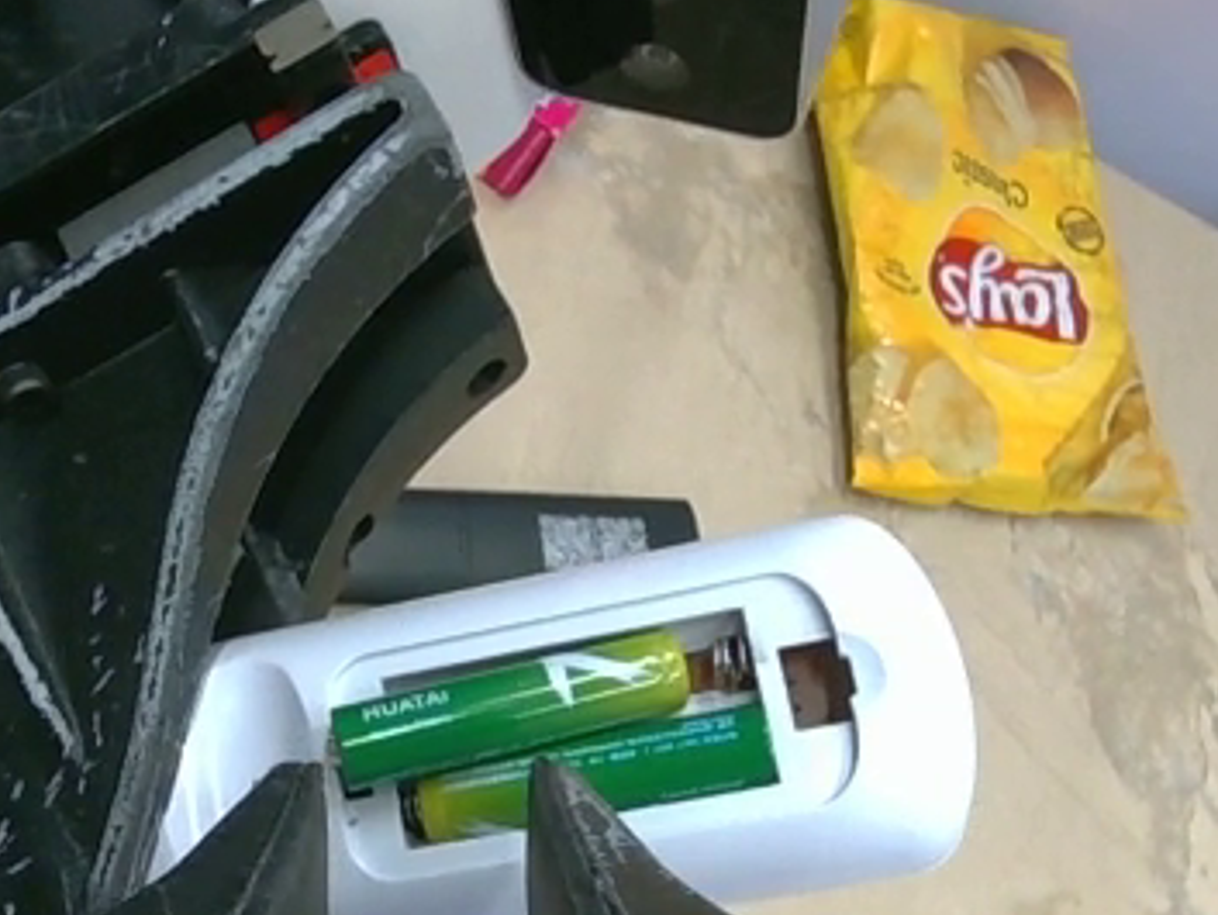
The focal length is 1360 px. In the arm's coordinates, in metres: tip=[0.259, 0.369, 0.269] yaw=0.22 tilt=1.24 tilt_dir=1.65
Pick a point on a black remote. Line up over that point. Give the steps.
Black remote: at (533, 536)
Going straight down, the gripper lands at: (359, 825)
Gap right in the image ≈ 0.137 m
Gap up in the image ≈ 0.146 m
Image right, in the arm's axes = (cos(yaw), sin(yaw)) = (cos(0.22), sin(0.22)) = (0.976, 0.218)
Image up, in the arm's axes = (-sin(yaw), cos(yaw)) = (-0.218, 0.976)
Move = gap right * image right + gap up * image up = 0.137 * (0.976, 0.218) + 0.146 * (-0.218, 0.976) = (0.102, 0.172) m
Goal = tip + move = (0.259, 0.369) + (0.102, 0.172) = (0.361, 0.541) m
Length of the move = sqrt(0.102^2 + 0.172^2) = 0.200 m
Lined up before moving (within 0.02 m)? 0.200 >= 0.02, so no
